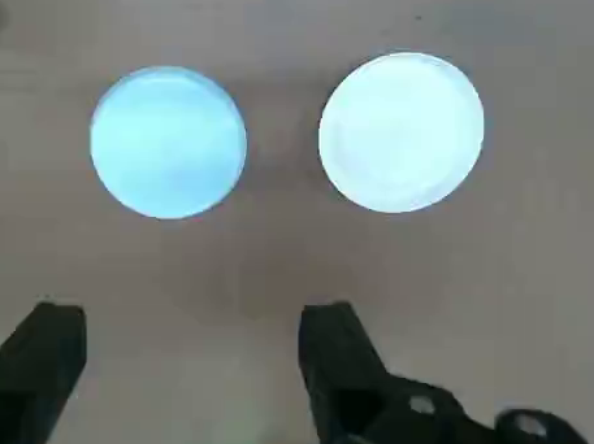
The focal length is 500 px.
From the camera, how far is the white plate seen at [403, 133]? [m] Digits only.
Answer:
0.576
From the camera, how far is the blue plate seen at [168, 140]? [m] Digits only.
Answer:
0.558
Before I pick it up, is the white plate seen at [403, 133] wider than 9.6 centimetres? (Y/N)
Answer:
Y
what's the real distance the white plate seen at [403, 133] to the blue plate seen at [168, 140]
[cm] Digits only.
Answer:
26.8
